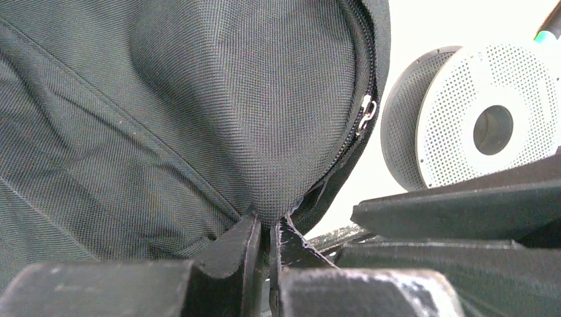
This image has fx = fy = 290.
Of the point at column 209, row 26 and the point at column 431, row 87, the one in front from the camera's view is the point at column 209, row 26.
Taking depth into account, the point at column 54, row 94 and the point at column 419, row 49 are 0.36 metres apart.
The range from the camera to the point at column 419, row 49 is 0.34 metres.
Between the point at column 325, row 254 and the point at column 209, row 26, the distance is 0.31 metres.
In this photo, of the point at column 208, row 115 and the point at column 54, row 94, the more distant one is the point at column 54, row 94.
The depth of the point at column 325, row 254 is 0.36 metres.
